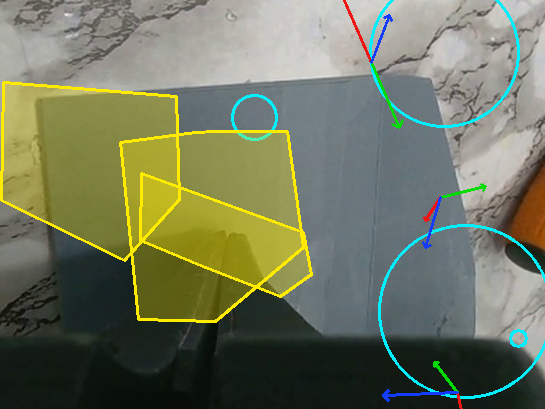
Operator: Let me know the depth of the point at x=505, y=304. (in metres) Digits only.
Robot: 0.277
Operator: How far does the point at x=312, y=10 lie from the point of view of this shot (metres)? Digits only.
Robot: 0.154
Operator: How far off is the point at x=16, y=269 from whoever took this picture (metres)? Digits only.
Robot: 0.121
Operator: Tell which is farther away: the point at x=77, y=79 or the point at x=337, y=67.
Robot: point at x=337, y=67
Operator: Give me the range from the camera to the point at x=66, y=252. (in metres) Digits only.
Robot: 0.127
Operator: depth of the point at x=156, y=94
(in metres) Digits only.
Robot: 0.131
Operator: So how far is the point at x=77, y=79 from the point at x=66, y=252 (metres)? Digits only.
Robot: 0.040
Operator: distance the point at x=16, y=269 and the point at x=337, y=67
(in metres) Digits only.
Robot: 0.106
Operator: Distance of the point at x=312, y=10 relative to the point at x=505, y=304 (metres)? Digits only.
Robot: 0.192
